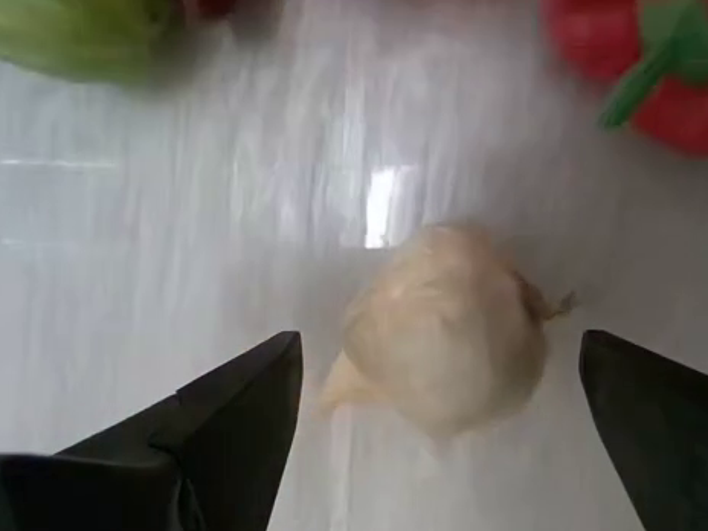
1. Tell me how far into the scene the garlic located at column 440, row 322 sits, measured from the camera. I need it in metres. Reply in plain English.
The range from the camera to the garlic located at column 440, row 322 is 0.107 metres.
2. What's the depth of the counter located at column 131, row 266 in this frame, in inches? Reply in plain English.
The counter located at column 131, row 266 appears at a camera distance of 6.3 inches.
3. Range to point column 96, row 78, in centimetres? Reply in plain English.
The z-distance from the camera to point column 96, row 78 is 11.9 centimetres.
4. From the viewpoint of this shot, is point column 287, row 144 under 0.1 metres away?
No.
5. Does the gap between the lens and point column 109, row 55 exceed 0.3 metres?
No.
